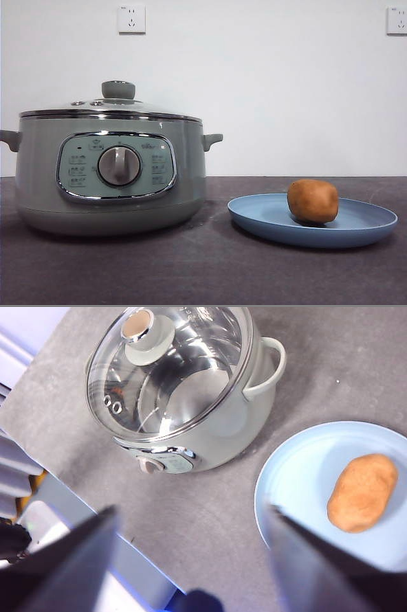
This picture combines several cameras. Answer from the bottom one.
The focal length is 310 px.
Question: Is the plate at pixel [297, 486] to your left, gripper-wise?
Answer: No.

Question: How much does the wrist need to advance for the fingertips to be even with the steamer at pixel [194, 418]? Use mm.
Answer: 218 millimeters.

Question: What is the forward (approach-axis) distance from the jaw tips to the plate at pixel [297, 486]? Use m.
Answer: 0.239 meters.

